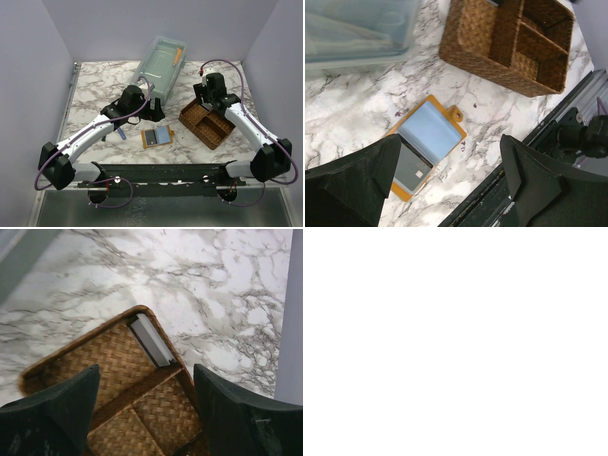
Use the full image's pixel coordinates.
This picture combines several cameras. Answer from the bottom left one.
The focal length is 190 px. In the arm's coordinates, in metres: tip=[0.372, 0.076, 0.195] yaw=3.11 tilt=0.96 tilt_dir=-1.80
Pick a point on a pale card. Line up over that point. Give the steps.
Pale card: pixel (152, 340)
Spot straight below the gripper: (122, 361)
Offset right in the image: about 0.039 m
Offset up in the image: about 0.033 m
Image right, in the arm's axes = (cos(yaw), sin(yaw)) = (cos(3.11), sin(3.11)) = (-1.000, 0.032)
Image up, in the arm's axes = (-sin(yaw), cos(yaw)) = (-0.032, -1.000)
Move = offset right * image right + offset up * image up = 0.039 * (-1.000, 0.032) + 0.033 * (-0.032, -1.000) = (-0.040, -0.032) m
New position = tip + move = (0.372, 0.076) + (-0.040, -0.032) = (0.332, 0.044) m
Distance to move = sqrt((-0.040)^2 + (-0.032)^2) = 0.051 m
Already lined up (within 0.02 m)? 0.051 >= 0.02, so no
